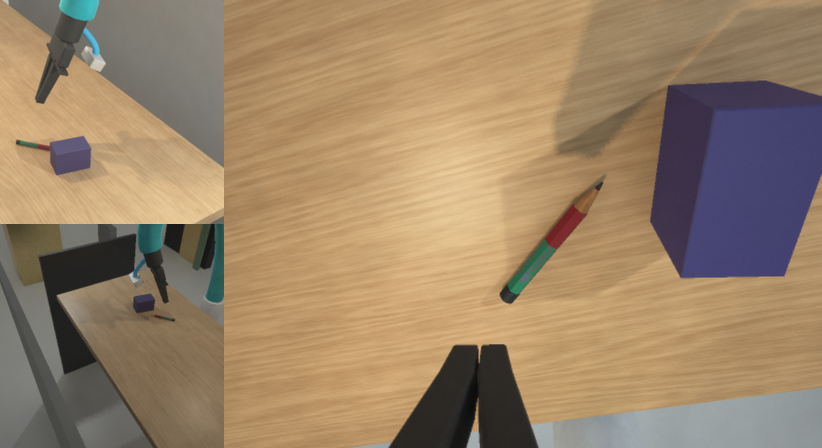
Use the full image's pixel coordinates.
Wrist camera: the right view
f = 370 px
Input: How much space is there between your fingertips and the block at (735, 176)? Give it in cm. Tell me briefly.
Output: Around 12.1 cm, I'd say.
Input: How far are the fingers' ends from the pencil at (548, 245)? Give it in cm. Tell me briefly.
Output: About 10.1 cm from the pencil at (548, 245).
